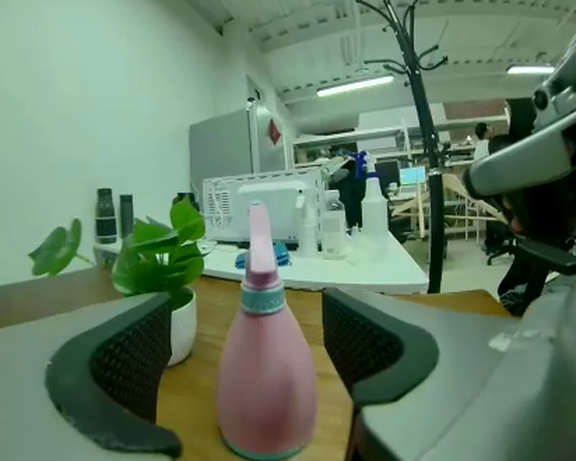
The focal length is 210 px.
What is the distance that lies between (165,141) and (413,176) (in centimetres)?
299.1

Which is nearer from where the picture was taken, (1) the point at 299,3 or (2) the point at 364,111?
(1) the point at 299,3

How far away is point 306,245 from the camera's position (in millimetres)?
597

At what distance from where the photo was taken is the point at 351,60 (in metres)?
2.542

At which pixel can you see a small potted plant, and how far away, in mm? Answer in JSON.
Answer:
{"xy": [158, 277], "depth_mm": 224}

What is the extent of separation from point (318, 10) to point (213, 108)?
164.2 centimetres

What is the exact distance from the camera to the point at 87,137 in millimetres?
602

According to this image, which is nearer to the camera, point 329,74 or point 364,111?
point 329,74

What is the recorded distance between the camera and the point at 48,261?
0.412 ft

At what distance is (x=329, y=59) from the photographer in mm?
2493

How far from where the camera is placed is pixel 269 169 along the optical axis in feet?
4.166

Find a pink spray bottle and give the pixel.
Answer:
[266,382]

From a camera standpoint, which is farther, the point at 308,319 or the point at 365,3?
the point at 365,3

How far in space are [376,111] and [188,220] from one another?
14.768ft

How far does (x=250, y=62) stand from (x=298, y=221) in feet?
6.834

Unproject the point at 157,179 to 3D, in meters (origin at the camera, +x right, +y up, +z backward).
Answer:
(-0.753, 0.275, -1.041)

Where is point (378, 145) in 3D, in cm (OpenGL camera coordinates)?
(174.1, 149.6, -372.0)

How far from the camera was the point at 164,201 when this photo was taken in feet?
3.636

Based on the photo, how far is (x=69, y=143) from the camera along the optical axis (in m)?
0.529
